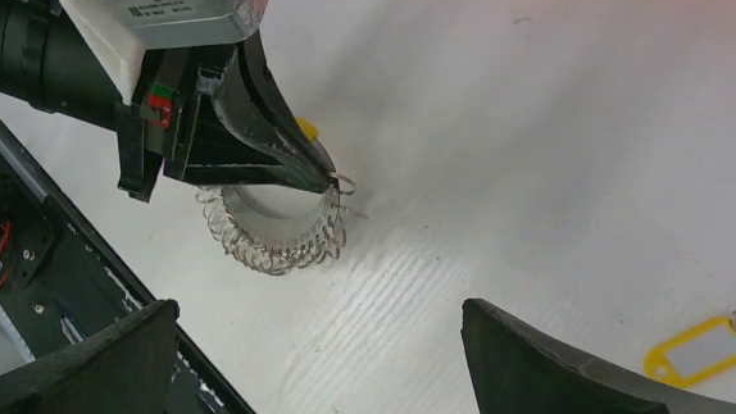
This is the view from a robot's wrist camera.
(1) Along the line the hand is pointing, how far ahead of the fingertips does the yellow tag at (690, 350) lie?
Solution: 3.2 centimeters
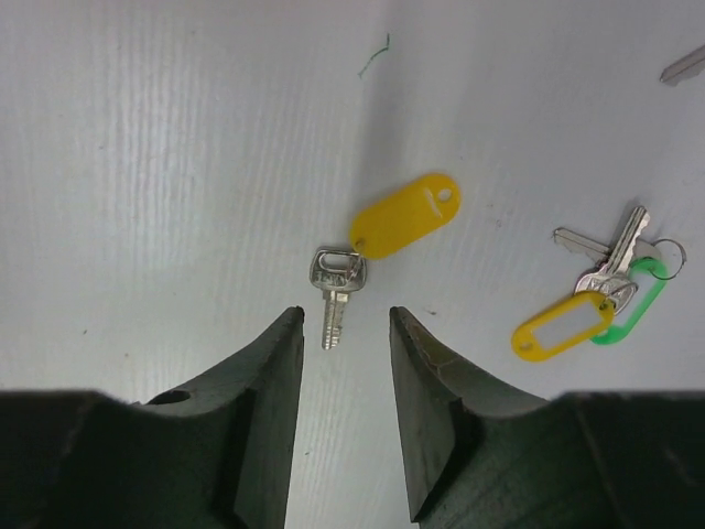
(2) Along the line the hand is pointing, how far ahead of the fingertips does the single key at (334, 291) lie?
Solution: 3.0 centimeters
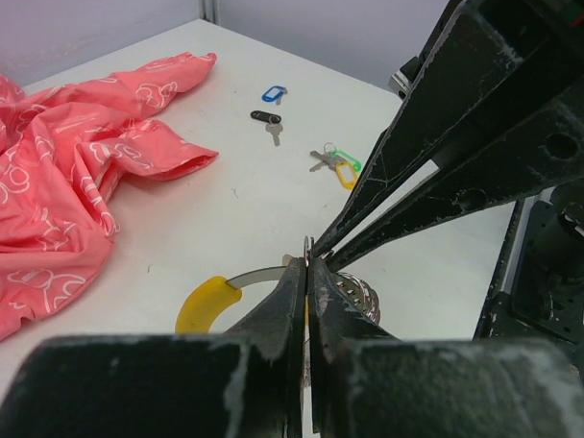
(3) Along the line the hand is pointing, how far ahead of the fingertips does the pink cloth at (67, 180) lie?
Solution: 18.0 centimeters
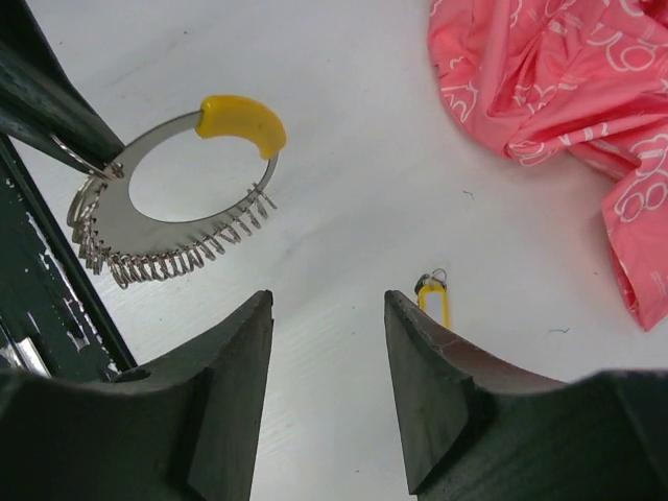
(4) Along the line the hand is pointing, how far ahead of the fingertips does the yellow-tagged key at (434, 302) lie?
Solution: 9.6 centimeters
